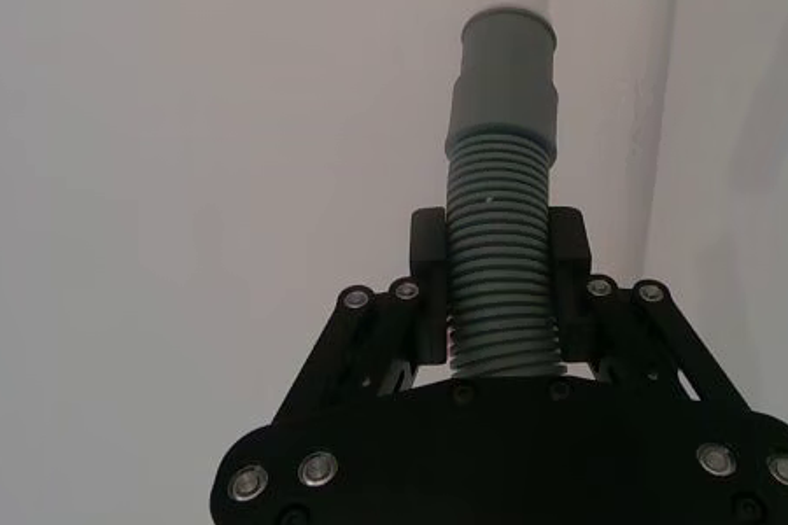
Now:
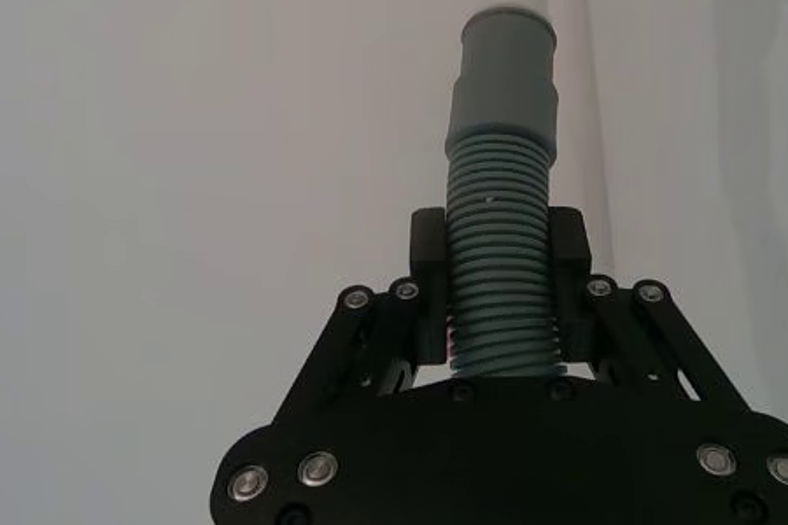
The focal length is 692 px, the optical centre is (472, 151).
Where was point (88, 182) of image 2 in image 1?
[120, 11]
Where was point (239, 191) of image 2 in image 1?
[280, 55]
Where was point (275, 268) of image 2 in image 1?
[304, 144]
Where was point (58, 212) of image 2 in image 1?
[84, 36]
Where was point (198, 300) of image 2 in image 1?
[219, 160]
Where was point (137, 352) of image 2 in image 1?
[146, 200]
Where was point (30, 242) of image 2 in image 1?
[50, 61]
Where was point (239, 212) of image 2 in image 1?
[276, 77]
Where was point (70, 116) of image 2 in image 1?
out of view
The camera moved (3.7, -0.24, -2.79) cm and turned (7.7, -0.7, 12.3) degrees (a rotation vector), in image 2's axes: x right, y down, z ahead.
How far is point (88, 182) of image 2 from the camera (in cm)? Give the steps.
In image 1: (120, 11)
Lens distortion: small
Corrected for the turn = (120, 11) rotated by (-7.7, 0.7, -12.3) degrees = (123, 181)
Disparity in x = 123 - 88 = 35 px
Pixels from centre = 123 - 472 = -349 px
Depth = (focal length × move right - pixels from centre × move ahead) / disparity = (692 × 3.7 - (-349) × (-2.79)) / 35 = (2560.4 - 973.71) / 35 = 1586.69 / 35 = 45.3 cm
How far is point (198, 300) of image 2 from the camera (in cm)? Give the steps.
In image 1: (219, 160)
Lens distortion: small
Corrected for the turn = (219, 160) rotated by (-7.7, 0.7, -12.3) degrees = (242, 307)
Disparity in x = 242 - 198 = 44 px
Pixels from centre = 242 - 472 = -230 px
Depth = (focal length × move right - pixels from centre × move ahead) / disparity = (692 × 3.7 - (-230) × (-2.79)) / 44 = (2560.4 - 641.7) / 44 = 1918.7 / 44 = 43.6 cm
